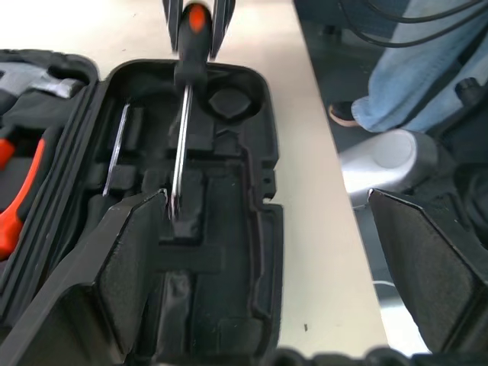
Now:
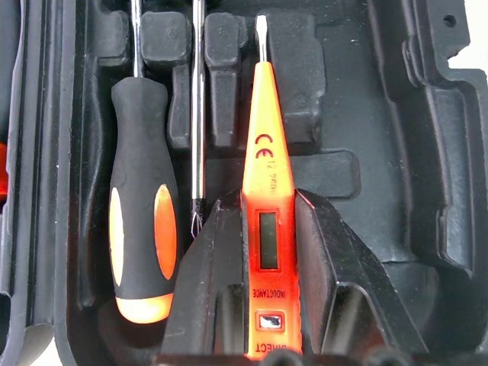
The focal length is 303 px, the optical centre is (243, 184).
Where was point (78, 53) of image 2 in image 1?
[75, 181]
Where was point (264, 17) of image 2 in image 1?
[177, 171]
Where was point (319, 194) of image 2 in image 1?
[198, 270]
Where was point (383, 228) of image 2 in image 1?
[234, 294]
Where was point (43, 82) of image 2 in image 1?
[53, 194]
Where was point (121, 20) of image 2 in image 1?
[103, 167]
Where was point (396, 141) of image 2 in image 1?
[249, 242]
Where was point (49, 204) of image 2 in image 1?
[35, 256]
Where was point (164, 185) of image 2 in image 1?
hidden
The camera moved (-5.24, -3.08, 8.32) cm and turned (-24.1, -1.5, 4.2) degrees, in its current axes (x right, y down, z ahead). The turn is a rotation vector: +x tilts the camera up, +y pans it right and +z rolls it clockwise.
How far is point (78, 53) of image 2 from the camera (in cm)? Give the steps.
In image 1: (75, 181)
Lens distortion: small
Corrected for the turn = (75, 181) rotated by (24.1, 1.5, -4.2) degrees = (66, 60)
Shift in x = 66 - 78 = -12 px
Pixels from centre = 66 - 243 = -177 px
Depth = (focal length * move right - pixels from centre * move ahead) / shift = (303 * (-5.24) - (-177) * 8.32) / (-12) = (-1587.72 - (-1472.64)) / (-12) = -115.08 / (-12) = 9.6 cm
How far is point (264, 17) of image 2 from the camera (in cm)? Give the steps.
In image 1: (177, 171)
Lens distortion: small
Corrected for the turn = (177, 171) rotated by (24.1, 1.5, -4.2) degrees = (173, 39)
Shift in x = 173 - 264 = -91 px
Pixels from centre = 173 - 243 = -70 px
Depth = (focal length * move right - pixels from centre * move ahead) / shift = (303 * (-5.24) - (-70) * 8.32) / (-91) = (-1587.72 - (-582.4)) / (-91) = -1005.32 / (-91) = 11.0 cm
